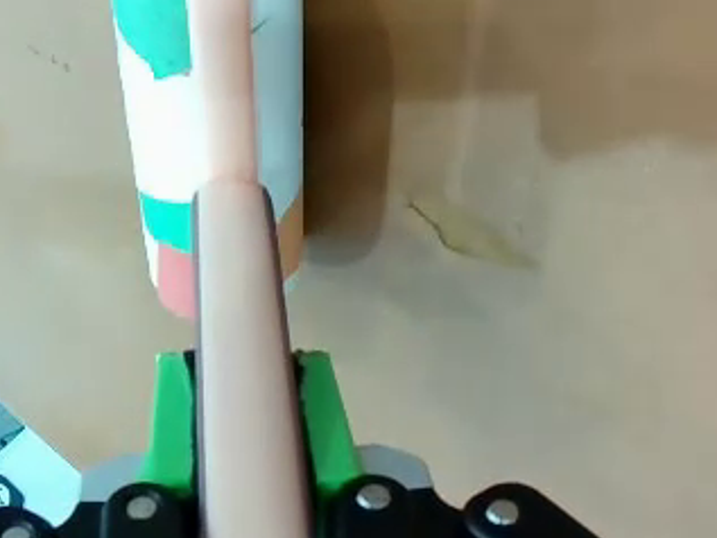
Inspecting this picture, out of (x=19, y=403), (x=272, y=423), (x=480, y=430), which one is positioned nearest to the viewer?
(x=272, y=423)

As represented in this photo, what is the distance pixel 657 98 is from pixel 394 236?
8.4 cm

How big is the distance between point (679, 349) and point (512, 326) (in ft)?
0.145

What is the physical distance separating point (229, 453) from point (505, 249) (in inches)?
3.79

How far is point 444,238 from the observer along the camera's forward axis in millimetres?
200

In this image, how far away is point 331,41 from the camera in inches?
7.36

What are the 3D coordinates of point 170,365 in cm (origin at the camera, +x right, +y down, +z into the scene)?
(-3.2, 1.7, 13.9)

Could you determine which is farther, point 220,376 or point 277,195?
point 277,195

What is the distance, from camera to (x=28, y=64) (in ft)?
0.917

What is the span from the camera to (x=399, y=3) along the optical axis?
169 millimetres

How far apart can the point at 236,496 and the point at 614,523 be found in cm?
14.5

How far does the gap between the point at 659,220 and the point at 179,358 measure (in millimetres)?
98

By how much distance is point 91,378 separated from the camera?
40.9 cm

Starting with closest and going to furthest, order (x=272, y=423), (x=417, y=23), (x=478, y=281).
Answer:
1. (x=272, y=423)
2. (x=417, y=23)
3. (x=478, y=281)

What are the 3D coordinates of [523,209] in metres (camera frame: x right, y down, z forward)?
(0.037, -0.013, 0.180)

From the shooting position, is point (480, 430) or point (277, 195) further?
point (480, 430)

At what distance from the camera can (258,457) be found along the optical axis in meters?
0.114

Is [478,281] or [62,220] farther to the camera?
[62,220]

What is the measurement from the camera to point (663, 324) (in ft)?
0.566

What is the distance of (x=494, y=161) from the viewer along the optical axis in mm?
177

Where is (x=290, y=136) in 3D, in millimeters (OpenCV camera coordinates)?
(-15, -30, 184)

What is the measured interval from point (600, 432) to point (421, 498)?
106 mm

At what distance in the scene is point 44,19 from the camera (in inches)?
10.12
